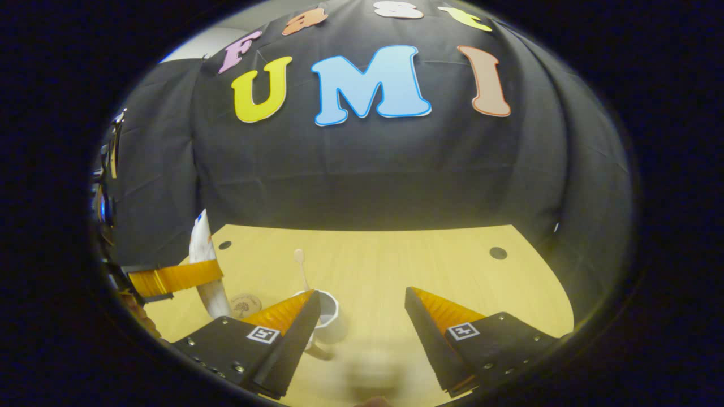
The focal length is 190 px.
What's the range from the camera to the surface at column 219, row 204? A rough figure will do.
29 in.
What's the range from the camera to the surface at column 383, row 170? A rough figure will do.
21 in.
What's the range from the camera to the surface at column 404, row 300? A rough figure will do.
12 in.
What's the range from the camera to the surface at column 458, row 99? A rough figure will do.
14 in.
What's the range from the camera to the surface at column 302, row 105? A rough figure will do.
19 in.
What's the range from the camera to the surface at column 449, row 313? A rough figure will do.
4 in.
